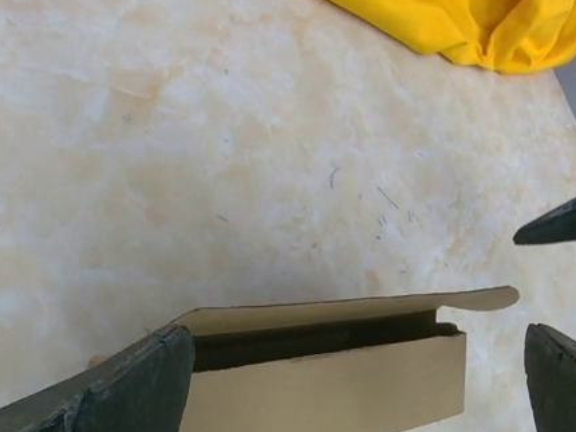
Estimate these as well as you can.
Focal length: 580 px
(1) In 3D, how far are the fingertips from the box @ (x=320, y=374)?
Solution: 12.3 cm.
